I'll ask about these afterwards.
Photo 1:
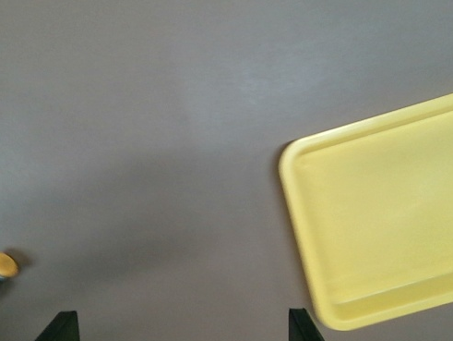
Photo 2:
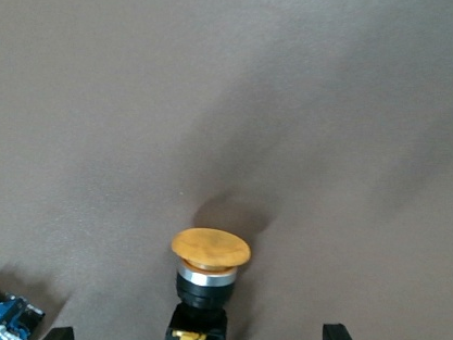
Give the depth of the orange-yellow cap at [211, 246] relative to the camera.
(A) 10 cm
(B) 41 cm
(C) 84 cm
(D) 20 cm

(D)

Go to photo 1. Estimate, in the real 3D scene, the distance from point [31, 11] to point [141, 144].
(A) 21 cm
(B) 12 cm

(A)

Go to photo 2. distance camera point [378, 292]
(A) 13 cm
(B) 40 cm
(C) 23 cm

(C)

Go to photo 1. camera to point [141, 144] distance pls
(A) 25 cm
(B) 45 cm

(B)

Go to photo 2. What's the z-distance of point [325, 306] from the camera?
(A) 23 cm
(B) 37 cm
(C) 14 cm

(A)

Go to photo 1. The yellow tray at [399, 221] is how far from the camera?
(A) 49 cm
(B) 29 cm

(A)

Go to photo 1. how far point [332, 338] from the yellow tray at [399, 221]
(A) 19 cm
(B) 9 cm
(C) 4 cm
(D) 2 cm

(A)

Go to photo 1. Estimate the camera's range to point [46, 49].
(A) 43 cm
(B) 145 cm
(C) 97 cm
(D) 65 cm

(A)

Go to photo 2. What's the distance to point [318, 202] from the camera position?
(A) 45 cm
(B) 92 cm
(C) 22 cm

(C)

